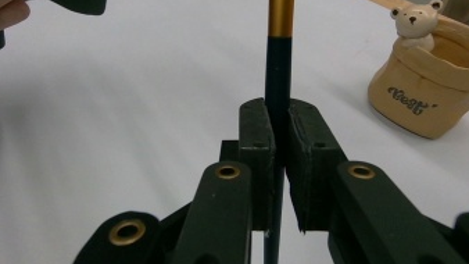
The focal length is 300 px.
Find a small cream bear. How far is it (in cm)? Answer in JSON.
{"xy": [415, 17], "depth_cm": 21.9}
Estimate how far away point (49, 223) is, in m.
0.204
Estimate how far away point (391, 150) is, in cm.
25.3
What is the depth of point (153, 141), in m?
0.257
